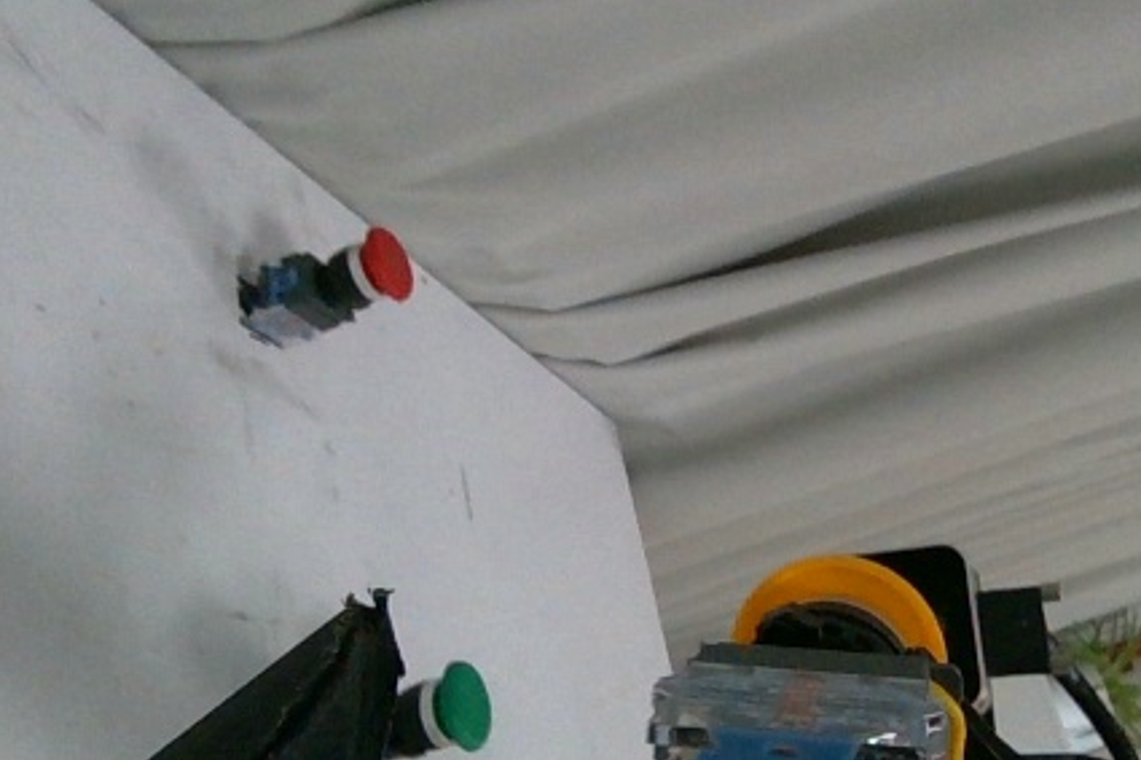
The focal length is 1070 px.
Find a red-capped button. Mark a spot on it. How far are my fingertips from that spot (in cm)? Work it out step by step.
Where the fingertips would meet: at (814, 613), depth ≈ 10.2 cm
Red-capped button: at (336, 280), depth ≈ 50.4 cm
Forward = object depth - fingertip depth = 50.4 - 10.2 = 40.2 cm
Right of the fingertips ≈ -19.0 cm
Down from the fingertips ≈ -7.2 cm
Total distance = sqrt(forward^2 + right^2 + down^2) = sqrt(40.2^2 + (-19.0)^2 + (-7.2)^2) = 45.0 cm
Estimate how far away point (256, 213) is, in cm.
54.6
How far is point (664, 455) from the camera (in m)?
1.090
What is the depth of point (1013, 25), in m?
0.591
